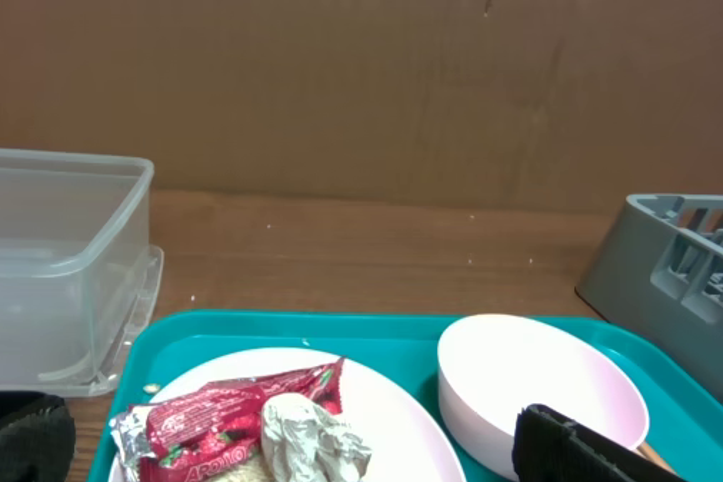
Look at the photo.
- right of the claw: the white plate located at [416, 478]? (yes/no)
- Yes
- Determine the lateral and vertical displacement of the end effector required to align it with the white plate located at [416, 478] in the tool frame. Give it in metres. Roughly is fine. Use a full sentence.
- The sideways and vertical offset from the gripper's axis to the white plate located at [416, 478] is 0.07 metres right and 0.16 metres down.
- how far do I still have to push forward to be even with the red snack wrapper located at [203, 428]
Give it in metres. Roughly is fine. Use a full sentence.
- The remaining forward travel before the fingers are even with the red snack wrapper located at [203, 428] is 0.10 metres.
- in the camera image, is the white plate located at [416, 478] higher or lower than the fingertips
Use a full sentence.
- The white plate located at [416, 478] is lower in the camera image.
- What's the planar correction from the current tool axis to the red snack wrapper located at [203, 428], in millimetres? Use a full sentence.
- To line the gripper up with the red snack wrapper located at [203, 428] in its own frame, it should move 46 millimetres left and 107 millimetres down.
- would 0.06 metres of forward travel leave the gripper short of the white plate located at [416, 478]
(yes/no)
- Yes
